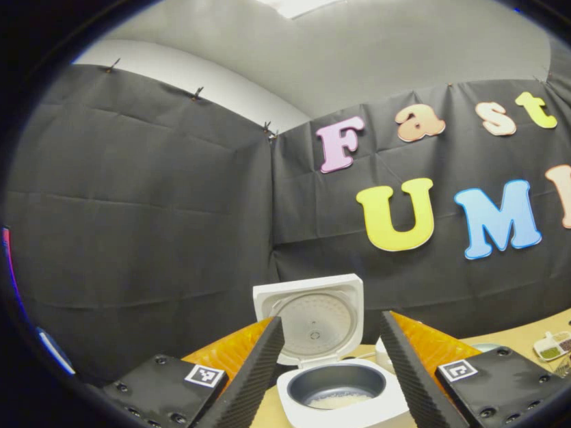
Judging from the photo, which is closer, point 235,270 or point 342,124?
point 235,270

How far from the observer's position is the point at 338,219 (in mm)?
1019

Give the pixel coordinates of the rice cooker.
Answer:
[342, 404]

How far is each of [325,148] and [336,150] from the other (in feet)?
0.271

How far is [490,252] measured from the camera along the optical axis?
0.545m

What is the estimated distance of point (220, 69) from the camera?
1.939m

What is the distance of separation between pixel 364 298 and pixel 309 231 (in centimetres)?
47.0

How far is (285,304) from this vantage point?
0.439 m

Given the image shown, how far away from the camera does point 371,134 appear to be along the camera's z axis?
1.003 m

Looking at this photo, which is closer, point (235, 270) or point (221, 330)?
point (221, 330)

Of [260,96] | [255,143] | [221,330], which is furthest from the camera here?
[260,96]

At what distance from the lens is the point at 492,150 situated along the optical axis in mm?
582

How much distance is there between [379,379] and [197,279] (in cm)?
79.0

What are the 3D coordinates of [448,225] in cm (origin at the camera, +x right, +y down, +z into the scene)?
(64.0, 4.7, 68.6)

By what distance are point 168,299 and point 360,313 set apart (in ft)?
2.318

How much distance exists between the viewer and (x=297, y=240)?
1154 mm

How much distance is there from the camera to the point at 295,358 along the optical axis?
0.437 metres

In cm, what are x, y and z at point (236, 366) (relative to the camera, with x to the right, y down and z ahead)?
(-2.9, 8.3, 8.0)
